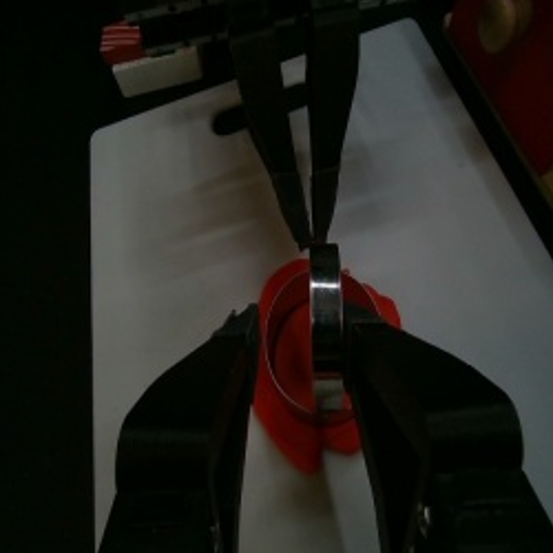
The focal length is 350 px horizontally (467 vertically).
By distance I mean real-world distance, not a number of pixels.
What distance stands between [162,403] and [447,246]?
0.618 ft

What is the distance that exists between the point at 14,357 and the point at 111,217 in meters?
0.09

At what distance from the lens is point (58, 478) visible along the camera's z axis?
0.18 metres

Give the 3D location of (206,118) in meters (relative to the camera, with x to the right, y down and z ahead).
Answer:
(-0.054, -0.092, 0.267)

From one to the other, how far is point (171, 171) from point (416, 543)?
0.23 meters

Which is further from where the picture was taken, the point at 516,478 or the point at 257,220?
the point at 257,220

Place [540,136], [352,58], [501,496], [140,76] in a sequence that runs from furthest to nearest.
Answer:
[140,76] → [540,136] → [352,58] → [501,496]

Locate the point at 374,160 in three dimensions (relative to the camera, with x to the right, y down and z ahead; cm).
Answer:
(6.8, -6.0, 23.8)

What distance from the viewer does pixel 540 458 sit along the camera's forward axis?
6.51 inches

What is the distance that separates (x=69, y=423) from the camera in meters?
0.19

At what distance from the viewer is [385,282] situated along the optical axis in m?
0.20

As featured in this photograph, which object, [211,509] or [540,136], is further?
[540,136]

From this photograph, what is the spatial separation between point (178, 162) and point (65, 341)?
0.12m

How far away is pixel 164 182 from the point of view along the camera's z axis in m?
0.25

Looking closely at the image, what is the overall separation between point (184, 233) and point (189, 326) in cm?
5.1

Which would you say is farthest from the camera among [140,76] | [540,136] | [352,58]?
[140,76]

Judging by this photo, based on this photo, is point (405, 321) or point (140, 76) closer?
point (405, 321)

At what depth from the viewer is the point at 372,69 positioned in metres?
0.27

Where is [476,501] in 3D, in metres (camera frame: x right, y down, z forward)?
(0.039, 0.033, 0.067)

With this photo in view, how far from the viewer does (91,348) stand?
206 mm

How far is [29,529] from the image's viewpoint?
17.3 centimetres

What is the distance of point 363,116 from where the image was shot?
253 millimetres

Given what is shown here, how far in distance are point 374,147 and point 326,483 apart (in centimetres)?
16.8
